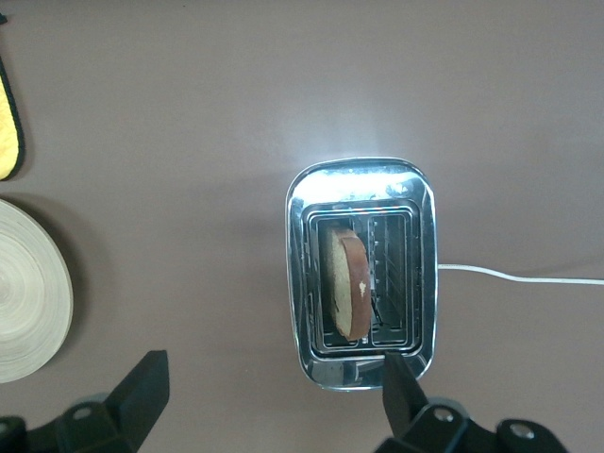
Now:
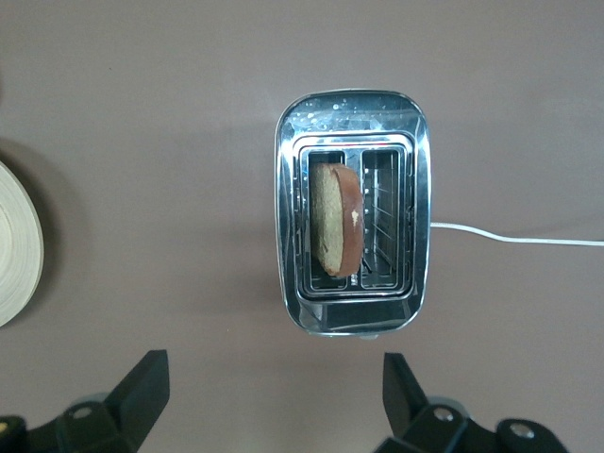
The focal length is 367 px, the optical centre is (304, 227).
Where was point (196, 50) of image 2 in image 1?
[211, 107]
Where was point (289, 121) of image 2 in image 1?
[298, 190]
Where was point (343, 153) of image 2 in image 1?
[350, 219]
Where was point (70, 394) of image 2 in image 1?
hidden
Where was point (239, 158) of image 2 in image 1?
[253, 207]
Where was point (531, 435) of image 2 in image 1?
on the gripper
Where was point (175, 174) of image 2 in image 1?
[193, 223]
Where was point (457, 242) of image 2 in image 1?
[469, 282]
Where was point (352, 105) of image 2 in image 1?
[358, 175]
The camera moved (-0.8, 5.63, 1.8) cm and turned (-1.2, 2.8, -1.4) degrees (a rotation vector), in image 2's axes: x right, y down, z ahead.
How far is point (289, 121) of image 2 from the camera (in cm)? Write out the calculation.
Same point in image 1: (298, 190)
Lens distortion: small
Corrected for the turn = (298, 190) rotated by (1.2, -2.8, 1.4) degrees = (281, 182)
Disparity in y = 182 - 121 = 61 px
Pixels from centre = 182 - 227 = -45 px
Depth = (focal length × move down - pixels from centre × move ahead) / disparity = (367 × 5.63 - (-45) × 1.8) / 61 = (2066.21 - (-81)) / 61 = 2147.21 / 61 = 35.2 cm
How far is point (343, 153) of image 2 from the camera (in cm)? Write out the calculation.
Same point in image 1: (350, 219)
Lens distortion: small
Corrected for the turn = (350, 219) rotated by (1.2, -2.8, 1.4) degrees = (332, 212)
Disparity in y = 212 - 153 = 59 px
Pixels from centre = 212 - 227 = -15 px
Depth = (focal length × move down - pixels from centre × move ahead) / disparity = (367 × 5.63 - (-15) × 1.8) / 59 = (2066.21 - (-27)) / 59 = 2093.21 / 59 = 35.5 cm
